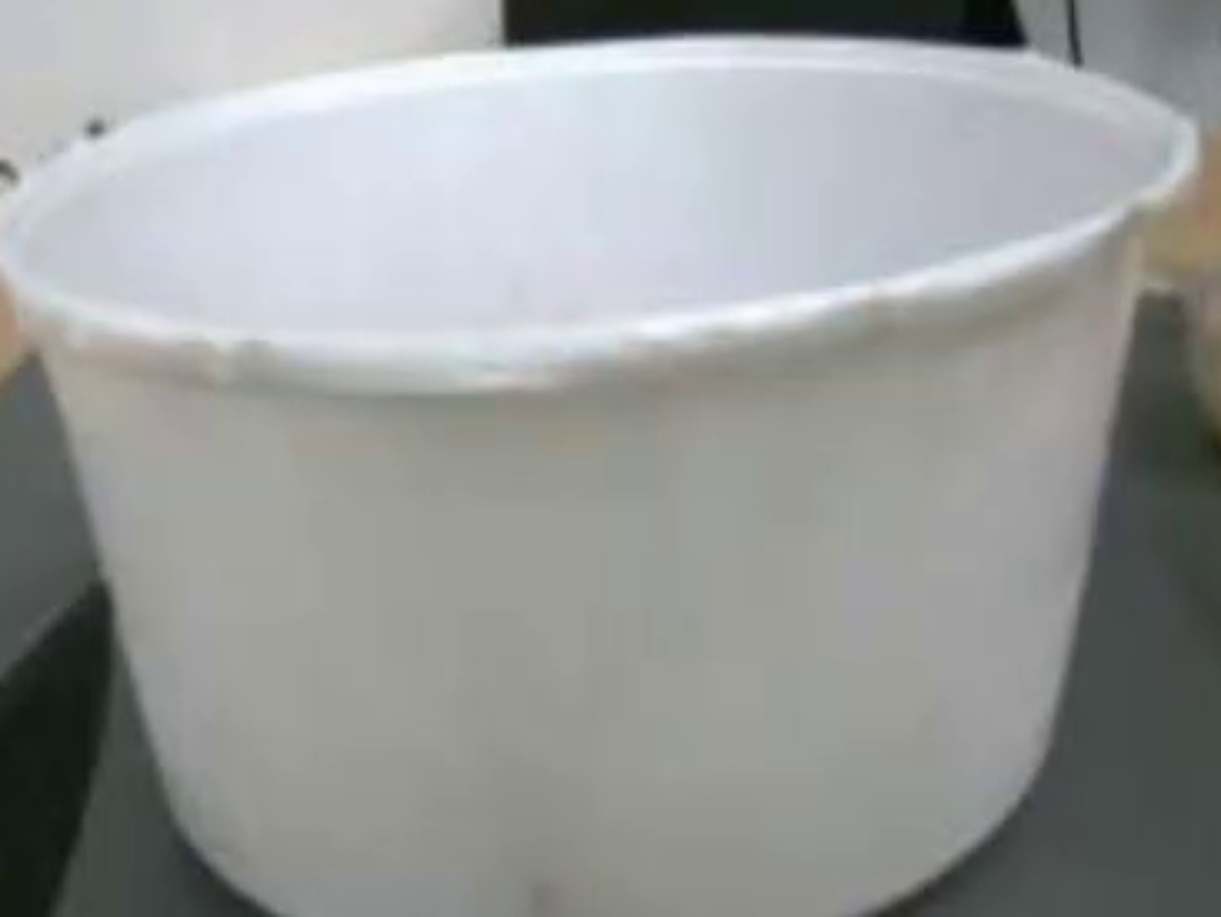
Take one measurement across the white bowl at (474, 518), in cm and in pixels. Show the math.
Actual span ~ 17.6 cm
Edge pixels: (95, 537), (1101, 489)
Span in pixels = sqrt((1101 - 95)**2 + (537 - 489)**2) = 1007 px
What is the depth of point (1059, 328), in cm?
25.6
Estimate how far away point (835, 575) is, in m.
0.248
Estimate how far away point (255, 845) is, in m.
0.283
